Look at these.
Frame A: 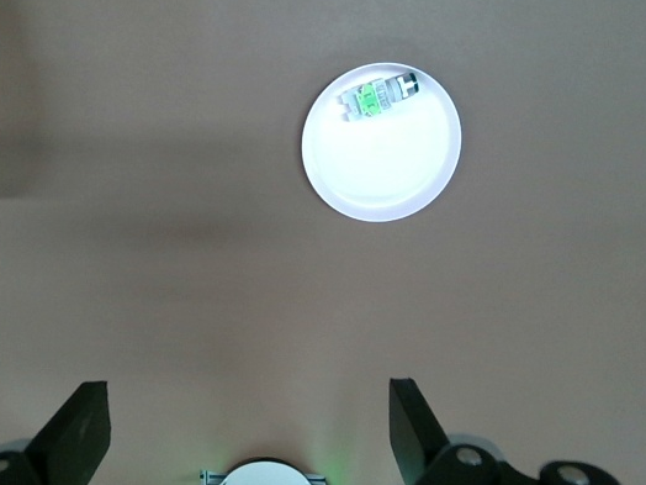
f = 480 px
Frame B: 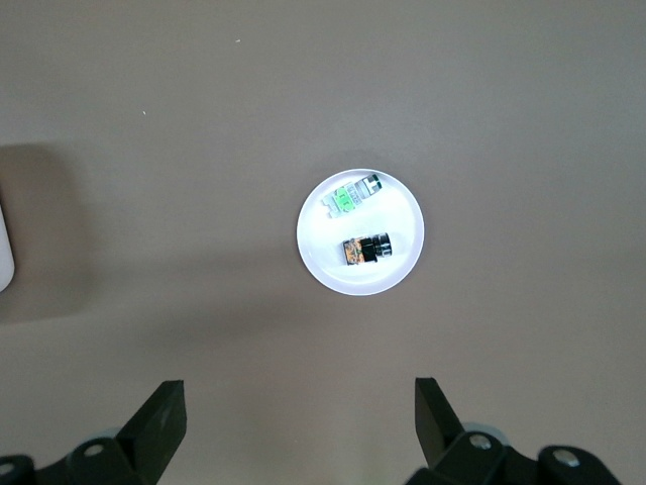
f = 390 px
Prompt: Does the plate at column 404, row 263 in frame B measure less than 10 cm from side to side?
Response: no

